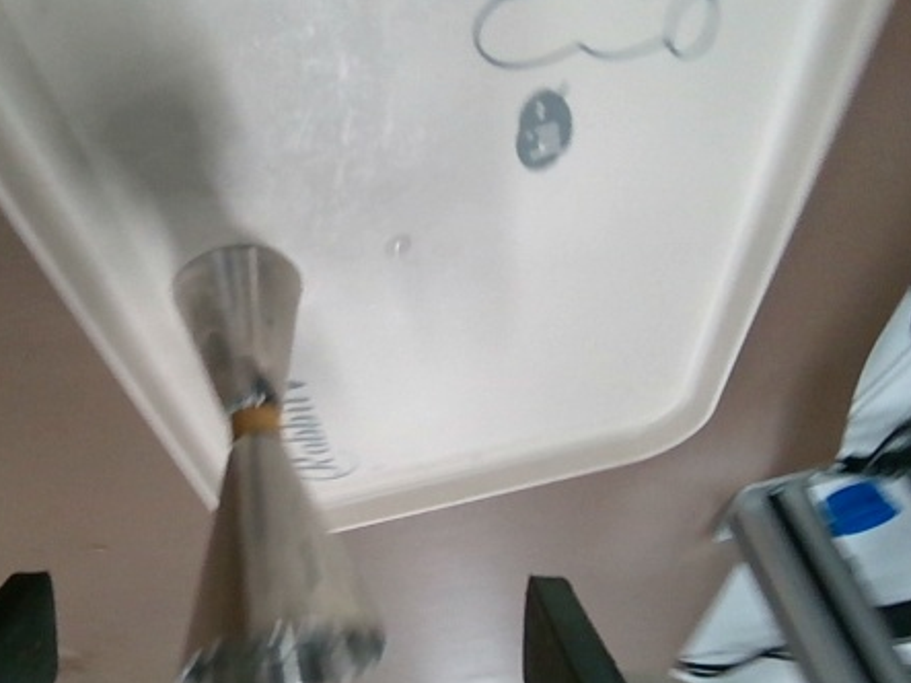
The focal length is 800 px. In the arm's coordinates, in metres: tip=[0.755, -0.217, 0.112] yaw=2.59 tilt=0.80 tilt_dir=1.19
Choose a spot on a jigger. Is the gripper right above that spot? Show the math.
Jigger: at (260, 498)
Spot straight below the gripper: (287, 607)
Error right in the image ≈ -0.003 m
Error up in the image ≈ -0.005 m, ignoring height (the point only appears above the landing spot because of the viewpoint)
Image right, in the arm's axes = (cos(yaw), sin(yaw)) = (cos(2.59), sin(2.59)) = (-0.852, 0.524)
Image up, in the arm's axes = (-sin(yaw), cos(yaw)) = (-0.524, -0.852)
Move = error right × image right + error up × image up = -0.003 × (-0.852, 0.524) + (-0.005) × (-0.524, -0.852) = (0.005, 0.003) m
Target = tip + move = (0.755, -0.217) + (0.005, 0.003) = (0.760, -0.214) m
Distance to move = √(0.005² + 0.003²) = 0.006 m
Lined up (within 0.02 m)? 0.006 < 0.02, so yes
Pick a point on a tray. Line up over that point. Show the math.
Tray: at (354, 66)
Spot straight below the gripper: (287, 607)
Error right in the image ≈ 0.036 m
Error up in the image ≈ 0.056 m
Image right, in the arm's axes = (cos(yaw), sin(yaw)) = (cos(2.59), sin(2.59)) = (-0.852, 0.524)
Image up, in the arm's axes = (-sin(yaw), cos(yaw)) = (-0.524, -0.852)
Move = error right × image right + error up × image up = 0.036 × (-0.852, 0.524) + 0.056 × (-0.524, -0.852) = (-0.060, -0.029) m
Target = tip + move = (0.755, -0.217) + (-0.060, -0.029) = (0.695, -0.246) m
Distance to move = √((-0.060)² + (-0.029)²) = 0.067 m
Lined up before the move (within 0.02 m)? 0.067 ≥ 0.02, so no
